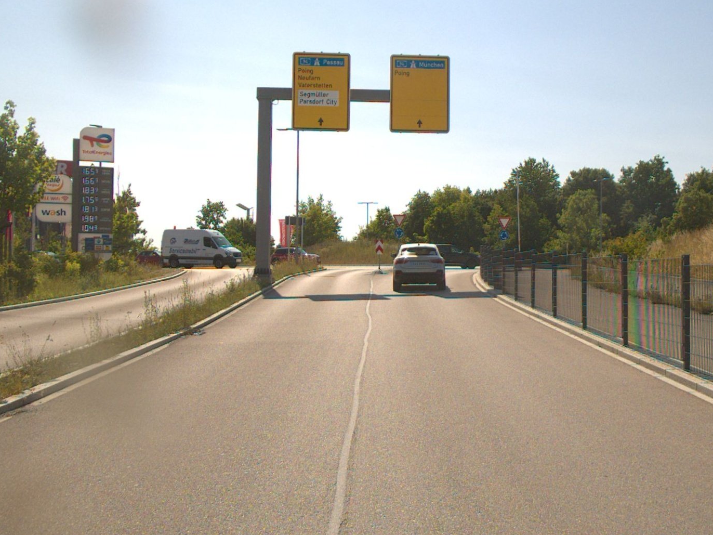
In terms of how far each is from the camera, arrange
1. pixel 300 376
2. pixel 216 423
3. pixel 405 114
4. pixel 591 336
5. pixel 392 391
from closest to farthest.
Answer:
pixel 216 423 < pixel 392 391 < pixel 300 376 < pixel 591 336 < pixel 405 114

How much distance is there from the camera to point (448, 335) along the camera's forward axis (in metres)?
14.9

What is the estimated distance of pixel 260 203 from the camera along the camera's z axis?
33.8 m

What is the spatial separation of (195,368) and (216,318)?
789 cm

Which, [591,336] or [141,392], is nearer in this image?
[141,392]

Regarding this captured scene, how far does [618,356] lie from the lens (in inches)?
460

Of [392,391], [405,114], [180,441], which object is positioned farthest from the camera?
[405,114]

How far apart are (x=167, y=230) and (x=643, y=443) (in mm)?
56059

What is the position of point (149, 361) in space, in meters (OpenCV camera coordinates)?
(-2.95, 1.27, 12.26)

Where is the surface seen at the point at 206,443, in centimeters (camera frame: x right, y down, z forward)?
(-122, 137, 697)

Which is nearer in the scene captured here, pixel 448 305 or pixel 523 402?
pixel 523 402

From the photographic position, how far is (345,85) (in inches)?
1326

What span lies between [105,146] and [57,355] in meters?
24.6

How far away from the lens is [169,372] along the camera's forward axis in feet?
36.3

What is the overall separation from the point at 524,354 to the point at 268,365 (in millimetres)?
3678

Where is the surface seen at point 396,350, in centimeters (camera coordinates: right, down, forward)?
(61, 120, 1283)

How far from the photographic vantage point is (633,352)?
11641mm

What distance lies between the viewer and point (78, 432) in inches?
292

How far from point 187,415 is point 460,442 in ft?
9.11

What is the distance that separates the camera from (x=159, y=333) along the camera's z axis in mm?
14734

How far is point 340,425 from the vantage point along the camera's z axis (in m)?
7.38

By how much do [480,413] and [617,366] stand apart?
3.66 m
